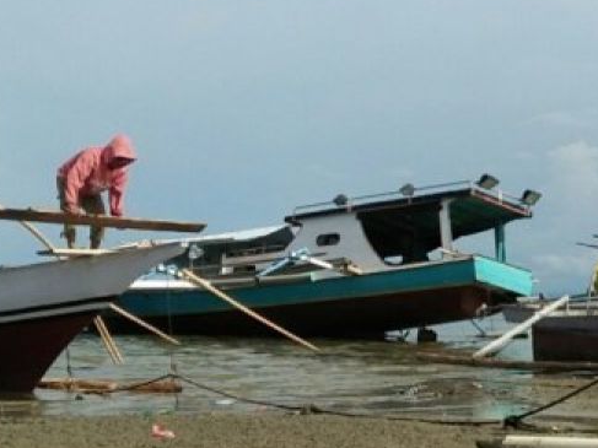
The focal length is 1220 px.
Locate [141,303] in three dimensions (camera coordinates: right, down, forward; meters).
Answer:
(-3.82, 1.95, 30.59)

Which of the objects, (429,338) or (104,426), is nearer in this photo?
(104,426)

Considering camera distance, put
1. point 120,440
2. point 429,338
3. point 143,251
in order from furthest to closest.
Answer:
point 429,338 > point 143,251 > point 120,440

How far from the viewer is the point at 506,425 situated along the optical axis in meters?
8.58

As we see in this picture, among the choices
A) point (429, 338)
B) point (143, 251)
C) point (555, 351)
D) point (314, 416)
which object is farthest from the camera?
point (429, 338)

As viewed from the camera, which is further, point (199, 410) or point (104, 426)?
point (199, 410)

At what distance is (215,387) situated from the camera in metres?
15.5

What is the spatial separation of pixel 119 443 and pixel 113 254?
4.94 m

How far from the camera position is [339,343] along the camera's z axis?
26.7 meters

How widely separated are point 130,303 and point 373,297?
709 centimetres

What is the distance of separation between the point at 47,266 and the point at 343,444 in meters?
6.21

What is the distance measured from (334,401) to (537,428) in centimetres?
367

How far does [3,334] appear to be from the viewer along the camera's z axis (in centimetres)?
1462

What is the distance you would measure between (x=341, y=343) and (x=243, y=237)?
18.7 ft

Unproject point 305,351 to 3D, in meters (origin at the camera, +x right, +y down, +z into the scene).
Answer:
(0.13, 2.40, 23.18)

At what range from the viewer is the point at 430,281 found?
87.1 ft

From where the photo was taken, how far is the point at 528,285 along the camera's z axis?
28365mm

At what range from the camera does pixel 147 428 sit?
1027 cm

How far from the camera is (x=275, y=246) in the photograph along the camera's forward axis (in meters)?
32.1

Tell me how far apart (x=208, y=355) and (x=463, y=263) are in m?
6.69

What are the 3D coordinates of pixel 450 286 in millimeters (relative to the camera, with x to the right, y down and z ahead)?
(3285, 1365, 26409)

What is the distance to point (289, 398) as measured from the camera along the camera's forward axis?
13.7 metres

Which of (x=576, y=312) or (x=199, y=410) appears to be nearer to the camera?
(x=199, y=410)
